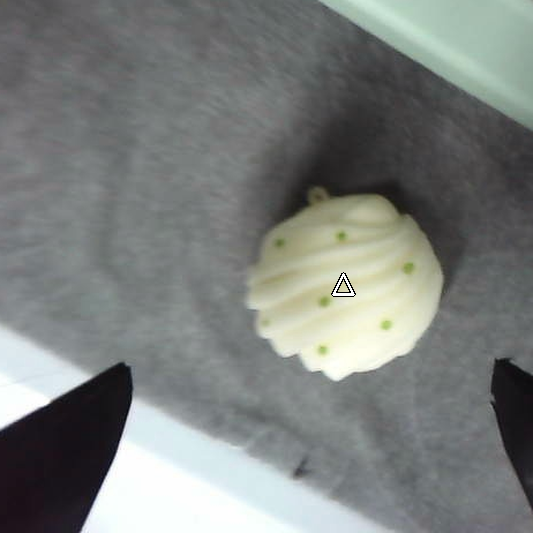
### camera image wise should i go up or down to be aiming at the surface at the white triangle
I'd say up.

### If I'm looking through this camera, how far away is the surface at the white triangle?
The camera is 5.6 inches from the surface at the white triangle.

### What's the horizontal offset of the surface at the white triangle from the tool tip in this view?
Estimate: 0.3 inches to the right.

